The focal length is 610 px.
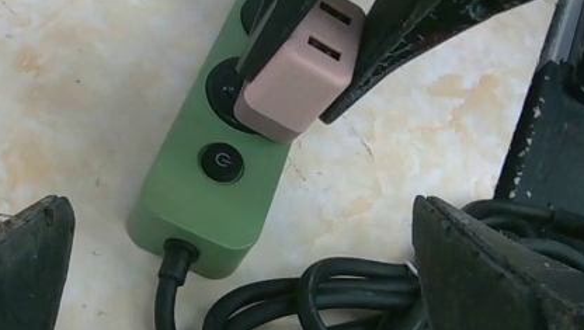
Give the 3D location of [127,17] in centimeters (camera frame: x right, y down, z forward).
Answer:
(-7.8, -6.9, 27.6)

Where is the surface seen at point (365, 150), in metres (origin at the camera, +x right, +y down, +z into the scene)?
(0.034, -0.007, 0.291)

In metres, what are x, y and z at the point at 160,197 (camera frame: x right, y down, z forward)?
(-0.046, 0.011, 0.209)

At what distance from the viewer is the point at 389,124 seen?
0.305m

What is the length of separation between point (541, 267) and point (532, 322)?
1.4cm

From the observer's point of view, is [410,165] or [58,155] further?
[410,165]

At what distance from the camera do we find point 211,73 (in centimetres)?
23.9

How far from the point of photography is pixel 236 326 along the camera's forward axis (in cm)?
20.9

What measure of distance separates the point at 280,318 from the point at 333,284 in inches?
1.11

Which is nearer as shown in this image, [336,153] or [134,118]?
[134,118]

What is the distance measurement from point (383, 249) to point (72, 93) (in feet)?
0.487

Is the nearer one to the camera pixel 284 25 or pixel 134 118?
pixel 284 25

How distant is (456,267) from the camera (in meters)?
0.122

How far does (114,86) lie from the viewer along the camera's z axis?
256 millimetres

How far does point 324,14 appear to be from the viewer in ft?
0.680

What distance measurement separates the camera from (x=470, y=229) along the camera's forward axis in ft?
0.400

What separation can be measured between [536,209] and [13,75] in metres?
0.244

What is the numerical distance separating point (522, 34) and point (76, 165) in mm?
283

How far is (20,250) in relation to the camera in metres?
0.112

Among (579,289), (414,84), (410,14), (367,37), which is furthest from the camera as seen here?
(414,84)

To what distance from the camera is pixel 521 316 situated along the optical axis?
9.5 cm

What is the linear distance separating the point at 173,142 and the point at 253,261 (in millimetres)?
58

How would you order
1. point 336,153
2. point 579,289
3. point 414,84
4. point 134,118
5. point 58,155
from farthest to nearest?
1. point 414,84
2. point 336,153
3. point 134,118
4. point 58,155
5. point 579,289
